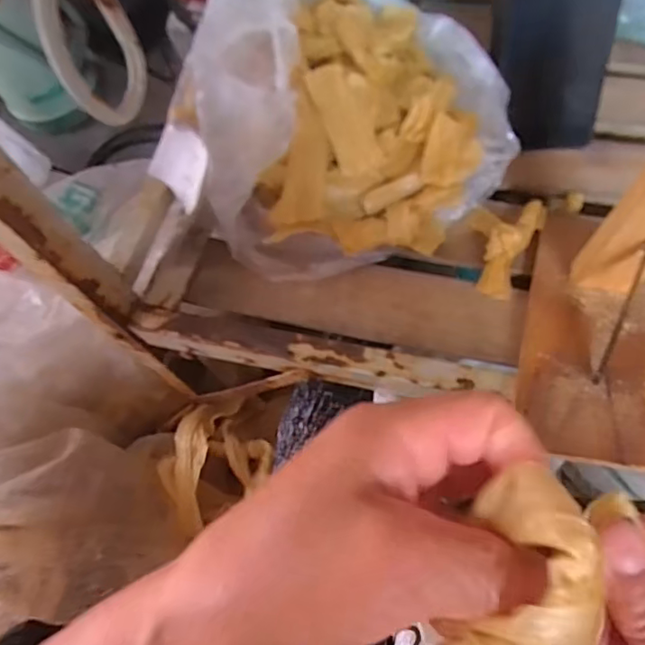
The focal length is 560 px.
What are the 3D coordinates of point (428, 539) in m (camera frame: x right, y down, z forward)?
(0.028, 0.057, 0.146)

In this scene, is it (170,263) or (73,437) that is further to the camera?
(73,437)

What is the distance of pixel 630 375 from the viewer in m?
0.350

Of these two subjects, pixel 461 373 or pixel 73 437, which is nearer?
pixel 461 373

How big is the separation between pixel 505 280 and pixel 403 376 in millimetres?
101

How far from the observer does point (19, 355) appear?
1.849 feet

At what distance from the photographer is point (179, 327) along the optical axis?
16.68 inches

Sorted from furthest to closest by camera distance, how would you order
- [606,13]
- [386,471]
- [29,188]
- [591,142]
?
[591,142] > [606,13] > [29,188] > [386,471]

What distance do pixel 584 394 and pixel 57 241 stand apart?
13.44 inches

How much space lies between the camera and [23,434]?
54.7cm

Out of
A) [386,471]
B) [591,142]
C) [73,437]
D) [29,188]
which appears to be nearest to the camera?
[386,471]

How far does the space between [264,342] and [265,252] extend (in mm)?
72

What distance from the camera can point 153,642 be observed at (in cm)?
15.6

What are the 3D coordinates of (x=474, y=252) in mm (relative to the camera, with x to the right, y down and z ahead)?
(115, -53, 420)

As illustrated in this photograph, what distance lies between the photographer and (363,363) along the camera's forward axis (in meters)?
0.395

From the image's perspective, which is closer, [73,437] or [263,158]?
[263,158]

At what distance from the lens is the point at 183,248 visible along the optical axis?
450 millimetres

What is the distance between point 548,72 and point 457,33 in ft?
0.296

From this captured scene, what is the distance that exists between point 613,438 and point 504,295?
0.119m

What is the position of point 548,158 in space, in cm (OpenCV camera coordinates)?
(18.0, -13.0, 43.6)

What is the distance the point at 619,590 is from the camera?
0.534ft

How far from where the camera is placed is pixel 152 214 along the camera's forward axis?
45.8 centimetres

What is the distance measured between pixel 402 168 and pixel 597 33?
0.161 m
